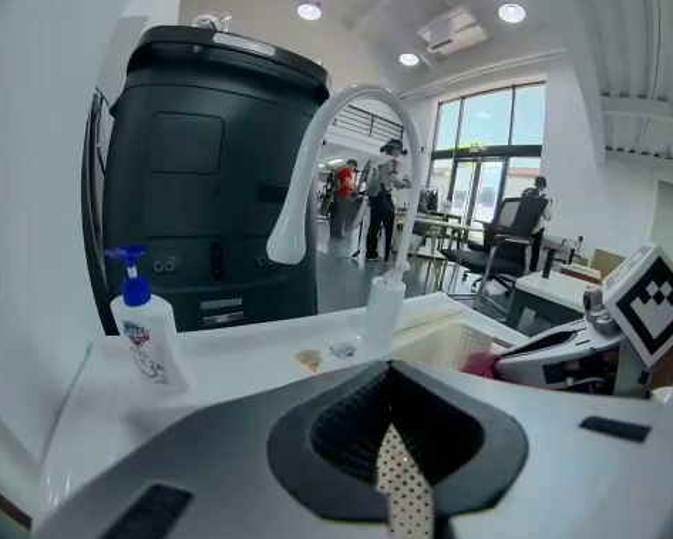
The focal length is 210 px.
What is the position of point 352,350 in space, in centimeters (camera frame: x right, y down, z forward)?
(2.2, 13.0, 33.7)

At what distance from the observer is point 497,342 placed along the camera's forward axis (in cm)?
31.1

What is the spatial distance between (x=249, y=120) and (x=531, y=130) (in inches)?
213.82

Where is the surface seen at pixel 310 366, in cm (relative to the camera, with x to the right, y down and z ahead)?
(-4.0, 13.8, 30.1)

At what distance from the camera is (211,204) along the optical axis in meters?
0.431

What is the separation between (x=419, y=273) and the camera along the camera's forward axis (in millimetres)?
1644

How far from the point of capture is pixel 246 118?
1.319ft

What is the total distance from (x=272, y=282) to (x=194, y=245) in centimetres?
20.4

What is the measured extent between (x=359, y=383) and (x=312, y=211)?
55.1cm

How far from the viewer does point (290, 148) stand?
0.477m

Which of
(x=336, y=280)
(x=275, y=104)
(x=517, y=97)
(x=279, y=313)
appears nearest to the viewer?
(x=275, y=104)

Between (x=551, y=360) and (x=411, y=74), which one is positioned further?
(x=411, y=74)

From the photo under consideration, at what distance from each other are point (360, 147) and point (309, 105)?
5924 mm

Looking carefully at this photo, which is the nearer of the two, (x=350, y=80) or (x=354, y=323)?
(x=354, y=323)

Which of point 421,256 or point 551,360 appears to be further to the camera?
point 421,256

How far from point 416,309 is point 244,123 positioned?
0.550m

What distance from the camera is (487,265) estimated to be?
112.1cm

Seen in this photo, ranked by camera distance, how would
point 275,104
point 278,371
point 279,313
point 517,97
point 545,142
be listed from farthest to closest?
1. point 517,97
2. point 545,142
3. point 279,313
4. point 275,104
5. point 278,371

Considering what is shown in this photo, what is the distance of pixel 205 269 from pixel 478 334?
0.584m

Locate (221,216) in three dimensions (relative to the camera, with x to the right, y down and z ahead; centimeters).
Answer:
(-25.4, -10.9, 45.0)

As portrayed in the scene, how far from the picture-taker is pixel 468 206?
454.5 centimetres

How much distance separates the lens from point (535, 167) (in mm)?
2919

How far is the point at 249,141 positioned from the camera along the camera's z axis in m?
0.424
